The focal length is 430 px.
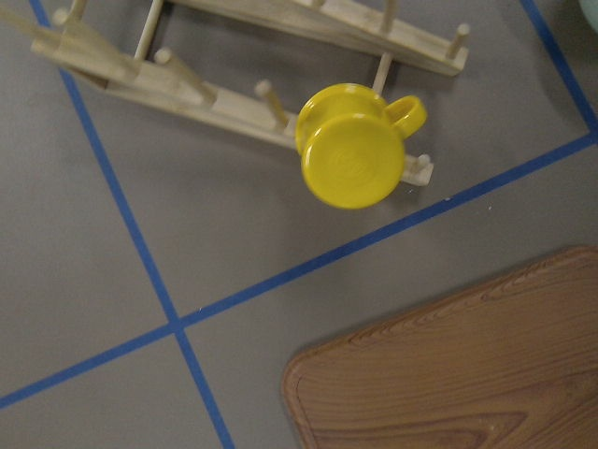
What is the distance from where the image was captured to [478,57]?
37.5 cm

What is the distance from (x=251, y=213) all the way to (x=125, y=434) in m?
0.229

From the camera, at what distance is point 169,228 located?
387mm

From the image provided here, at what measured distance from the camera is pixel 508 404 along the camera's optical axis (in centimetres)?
36.3

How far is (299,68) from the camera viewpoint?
369 mm

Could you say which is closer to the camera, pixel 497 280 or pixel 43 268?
pixel 497 280

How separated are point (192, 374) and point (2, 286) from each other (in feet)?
0.630

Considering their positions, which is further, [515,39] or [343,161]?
[515,39]

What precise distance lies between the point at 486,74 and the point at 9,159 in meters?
0.435

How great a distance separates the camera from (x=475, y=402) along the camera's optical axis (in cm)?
36.6

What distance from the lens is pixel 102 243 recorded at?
1.287ft

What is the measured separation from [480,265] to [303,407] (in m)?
0.199

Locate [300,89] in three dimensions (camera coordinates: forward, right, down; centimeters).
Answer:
(36.9, 0.1, -11.7)

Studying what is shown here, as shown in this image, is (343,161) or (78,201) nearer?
(343,161)

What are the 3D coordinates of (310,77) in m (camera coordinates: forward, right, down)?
(0.368, 0.010, -0.127)

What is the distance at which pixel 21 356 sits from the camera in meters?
0.391

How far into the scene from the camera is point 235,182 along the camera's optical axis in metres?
0.388

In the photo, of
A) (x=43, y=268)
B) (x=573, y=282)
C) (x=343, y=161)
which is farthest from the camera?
(x=43, y=268)

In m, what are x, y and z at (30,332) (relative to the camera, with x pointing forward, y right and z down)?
(0.393, -0.244, 0.096)

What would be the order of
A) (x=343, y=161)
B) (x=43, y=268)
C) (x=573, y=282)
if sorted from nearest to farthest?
(x=343, y=161) → (x=573, y=282) → (x=43, y=268)

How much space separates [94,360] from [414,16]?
1.345ft

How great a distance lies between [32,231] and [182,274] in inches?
5.73

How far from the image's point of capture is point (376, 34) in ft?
1.073
